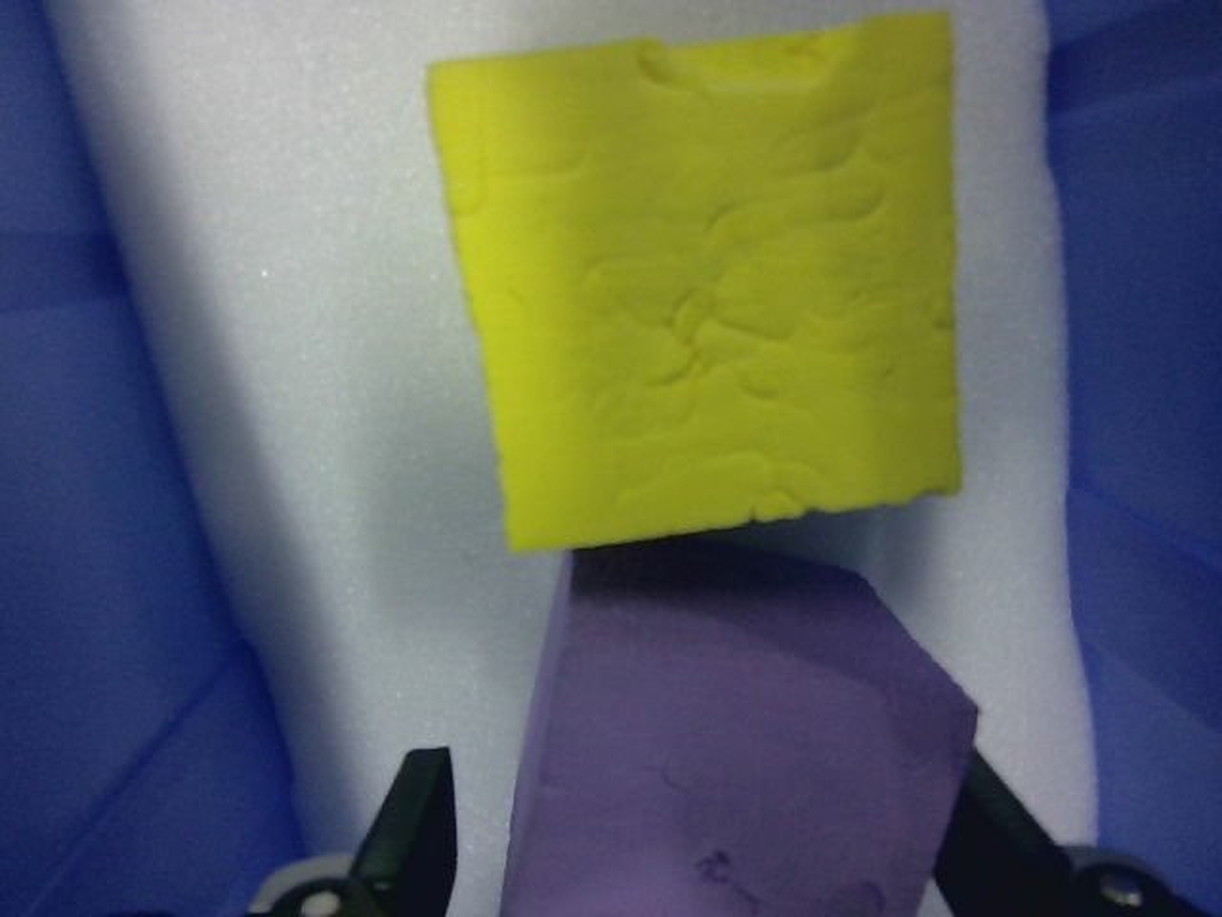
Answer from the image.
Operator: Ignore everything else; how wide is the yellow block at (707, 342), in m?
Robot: ~0.059 m
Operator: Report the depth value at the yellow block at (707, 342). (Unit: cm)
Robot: ~10.8 cm
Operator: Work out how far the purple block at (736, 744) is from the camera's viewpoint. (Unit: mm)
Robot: ~120 mm
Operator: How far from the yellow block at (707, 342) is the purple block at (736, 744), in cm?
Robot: ~5.4 cm
